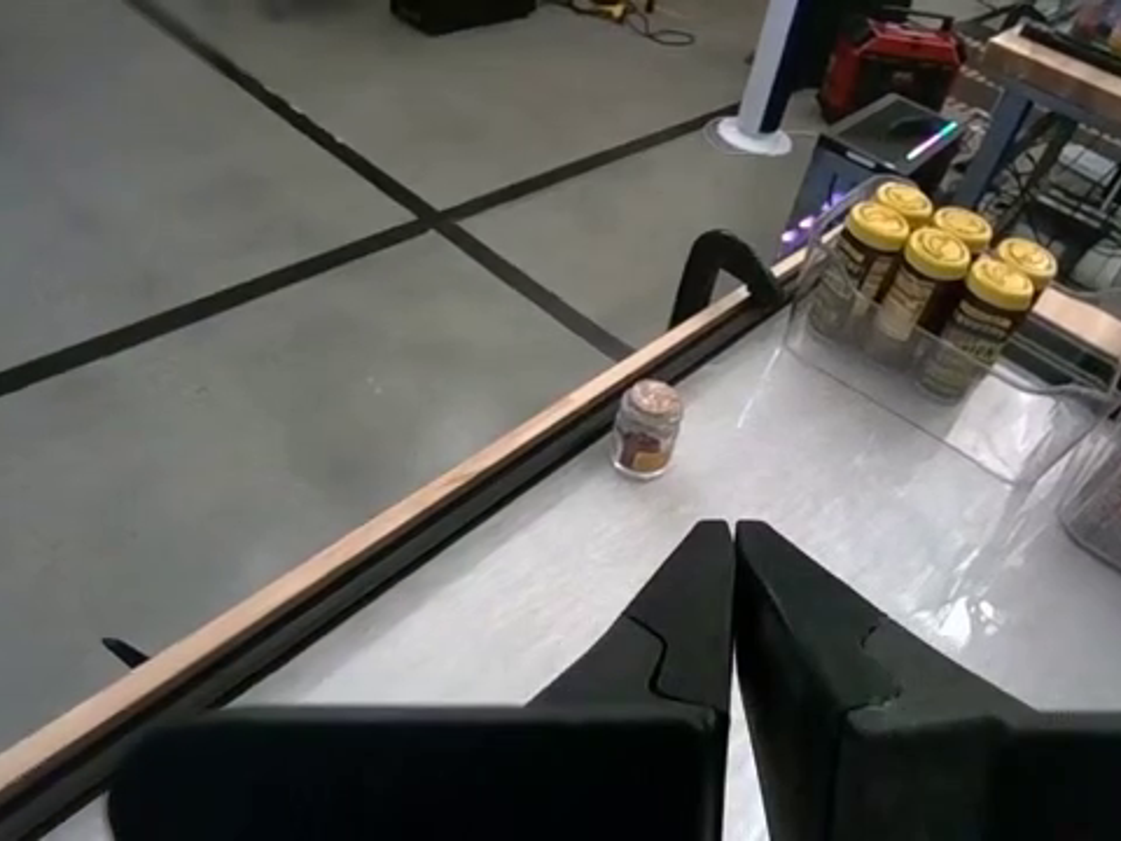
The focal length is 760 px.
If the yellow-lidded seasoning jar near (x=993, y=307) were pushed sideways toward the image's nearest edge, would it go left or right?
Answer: right
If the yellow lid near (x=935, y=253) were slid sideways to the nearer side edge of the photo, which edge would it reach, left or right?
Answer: right
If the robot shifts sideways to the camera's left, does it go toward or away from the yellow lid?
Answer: away from
